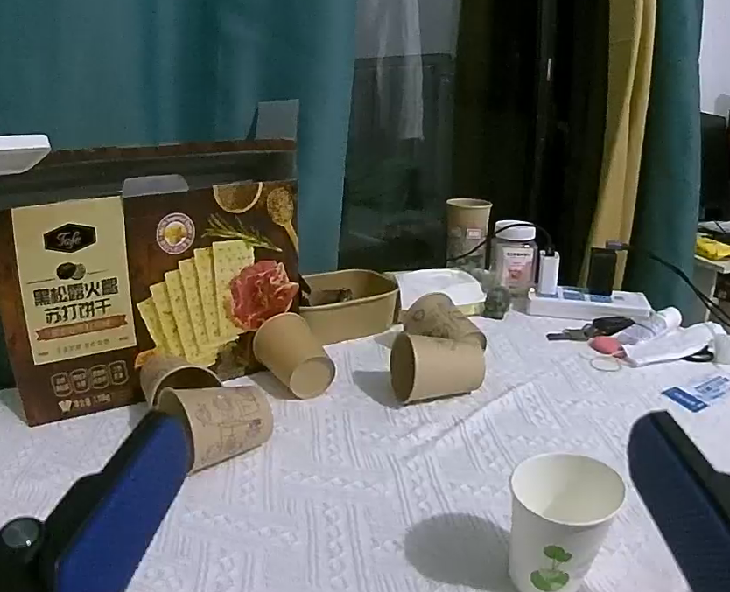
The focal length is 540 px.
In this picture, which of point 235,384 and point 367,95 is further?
point 367,95

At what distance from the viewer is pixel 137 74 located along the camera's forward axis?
546 millimetres

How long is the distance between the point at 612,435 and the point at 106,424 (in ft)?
1.643

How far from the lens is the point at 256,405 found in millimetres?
457

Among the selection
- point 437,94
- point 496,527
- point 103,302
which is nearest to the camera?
point 496,527

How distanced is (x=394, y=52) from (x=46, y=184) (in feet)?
4.388

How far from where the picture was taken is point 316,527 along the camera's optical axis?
378mm

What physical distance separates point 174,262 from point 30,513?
0.922ft

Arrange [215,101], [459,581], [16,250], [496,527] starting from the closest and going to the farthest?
[459,581] → [496,527] → [16,250] → [215,101]

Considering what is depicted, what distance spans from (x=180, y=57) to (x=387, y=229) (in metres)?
1.001

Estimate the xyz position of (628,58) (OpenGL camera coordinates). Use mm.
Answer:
(585, 528, -1010)

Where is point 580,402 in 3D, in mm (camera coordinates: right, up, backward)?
(232, -119, -544)

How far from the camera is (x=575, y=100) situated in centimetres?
121.1

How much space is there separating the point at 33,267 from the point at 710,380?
2.470 feet

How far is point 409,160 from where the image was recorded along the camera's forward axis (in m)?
1.570

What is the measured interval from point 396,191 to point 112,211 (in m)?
1.196

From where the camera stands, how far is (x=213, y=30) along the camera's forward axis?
0.586 meters

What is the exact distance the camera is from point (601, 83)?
1116 mm

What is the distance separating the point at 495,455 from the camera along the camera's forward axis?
0.465m

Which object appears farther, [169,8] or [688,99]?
[688,99]

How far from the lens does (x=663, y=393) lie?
54.5 cm

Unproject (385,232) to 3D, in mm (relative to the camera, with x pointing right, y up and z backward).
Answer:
(58, 181, -1523)
